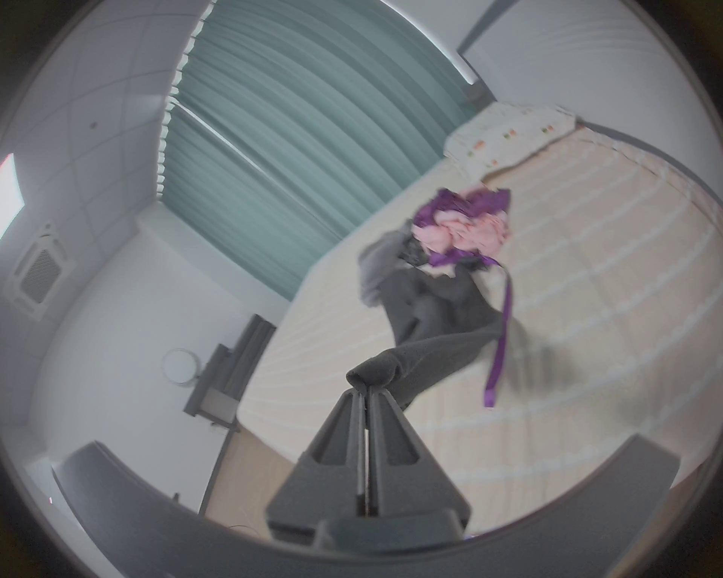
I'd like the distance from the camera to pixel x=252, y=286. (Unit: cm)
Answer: 272.9 cm
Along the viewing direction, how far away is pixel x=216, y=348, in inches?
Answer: 83.5 in
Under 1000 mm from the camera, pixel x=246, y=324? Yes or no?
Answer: no
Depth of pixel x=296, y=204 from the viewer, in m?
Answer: 1.797 m
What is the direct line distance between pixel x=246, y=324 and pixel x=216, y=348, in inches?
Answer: 26.0 in
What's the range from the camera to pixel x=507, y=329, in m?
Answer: 0.262 m
